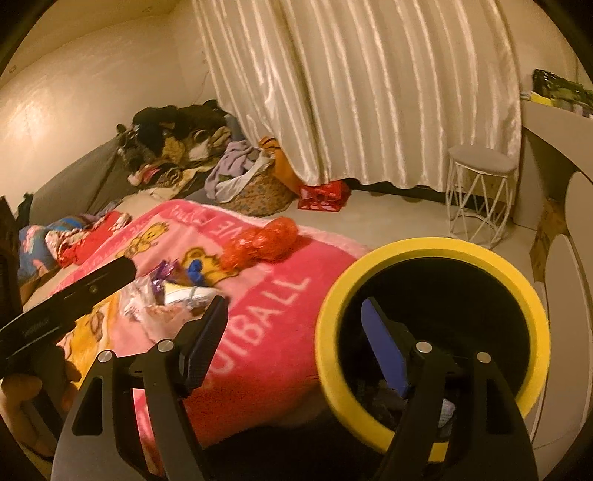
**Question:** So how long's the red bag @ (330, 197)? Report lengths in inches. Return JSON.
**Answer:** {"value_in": 13.5}

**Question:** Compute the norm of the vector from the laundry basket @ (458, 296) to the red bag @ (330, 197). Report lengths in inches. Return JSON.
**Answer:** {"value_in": 51.3}

